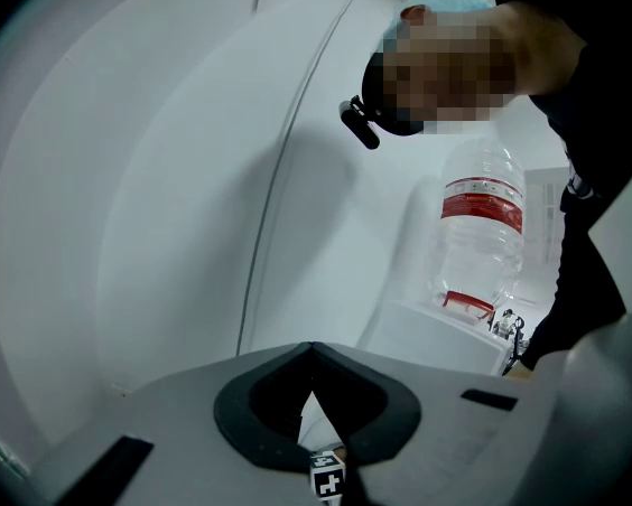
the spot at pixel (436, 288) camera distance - 0.41 meters
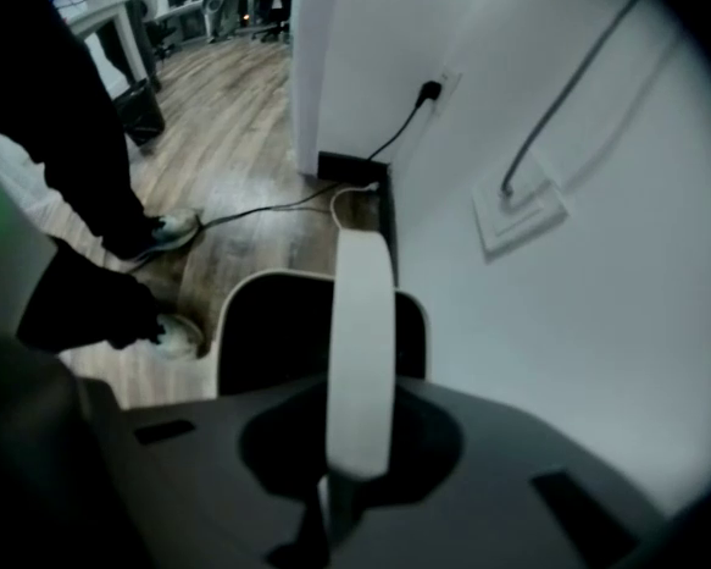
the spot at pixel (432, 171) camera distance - 0.28 meters
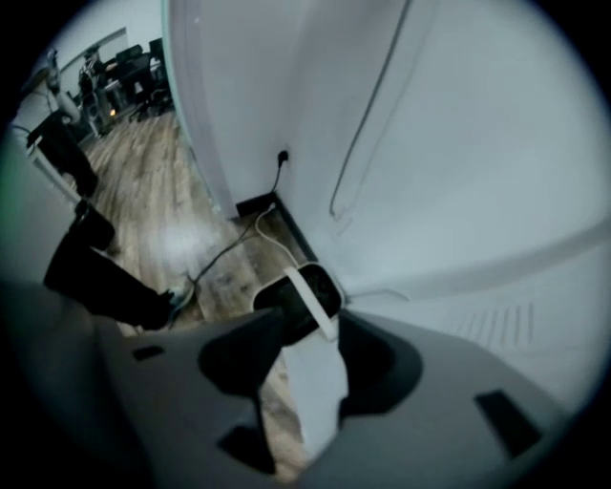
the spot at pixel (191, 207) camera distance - 0.64 meters
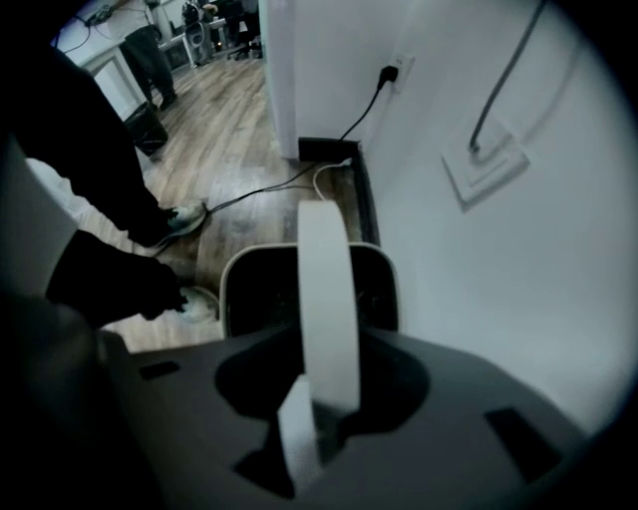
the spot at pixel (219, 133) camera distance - 0.54 meters
